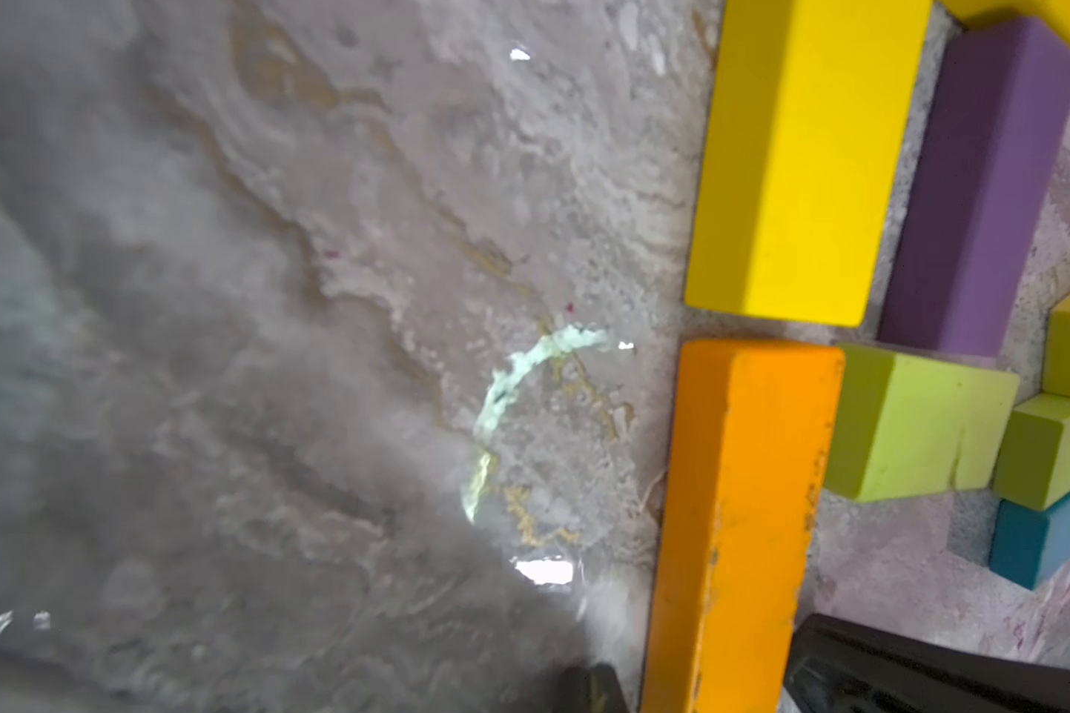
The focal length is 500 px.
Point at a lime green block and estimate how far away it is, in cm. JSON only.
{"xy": [915, 424], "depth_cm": 10.7}
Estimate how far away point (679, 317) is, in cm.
8.7
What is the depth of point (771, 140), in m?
0.07
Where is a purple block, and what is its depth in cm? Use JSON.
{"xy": [969, 193], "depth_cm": 10.1}
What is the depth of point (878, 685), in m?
0.11
